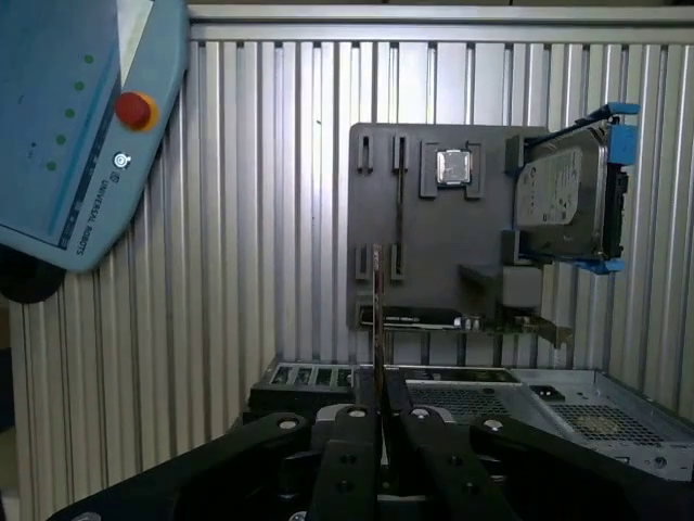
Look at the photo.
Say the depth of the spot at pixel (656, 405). About 37.0 cm.
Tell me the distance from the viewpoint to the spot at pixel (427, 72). About 44.1 cm.
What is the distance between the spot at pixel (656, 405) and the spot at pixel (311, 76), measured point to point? About 44.7 cm.
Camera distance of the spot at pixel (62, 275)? About 45.8 cm.
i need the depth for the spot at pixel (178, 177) About 45.0 cm.
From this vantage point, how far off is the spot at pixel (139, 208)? About 45.3 cm.
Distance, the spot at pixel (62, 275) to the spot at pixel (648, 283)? About 63.2 cm.
